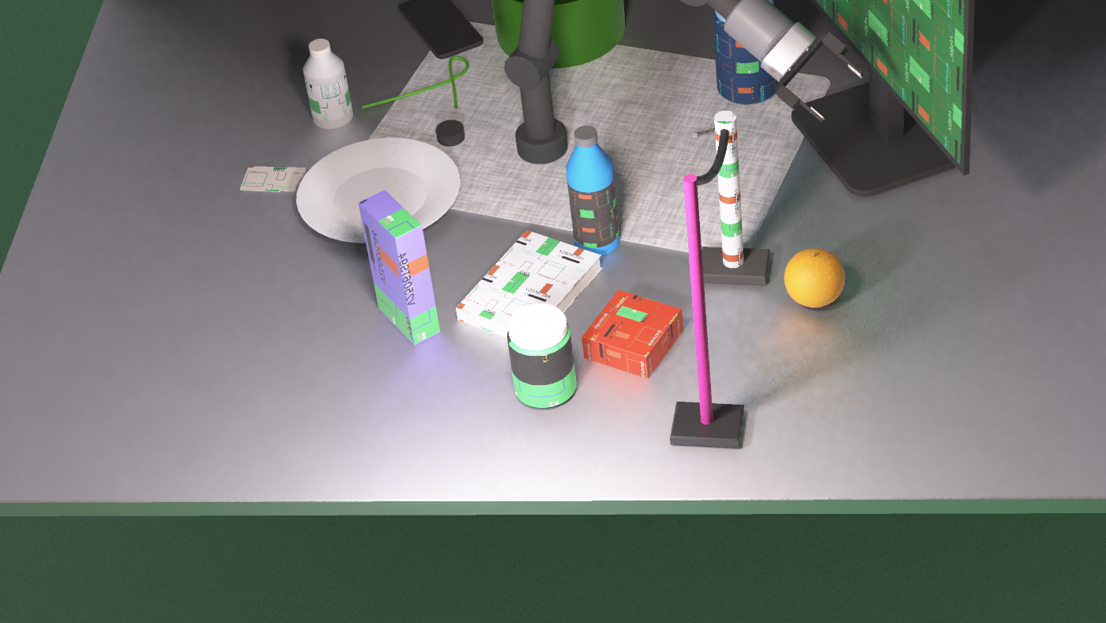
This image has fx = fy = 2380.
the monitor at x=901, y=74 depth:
3.14 meters
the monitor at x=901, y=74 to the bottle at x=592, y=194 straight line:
0.44 meters
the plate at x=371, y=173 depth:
3.36 meters
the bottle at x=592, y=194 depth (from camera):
3.12 meters
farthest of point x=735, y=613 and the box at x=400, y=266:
Point x=735, y=613
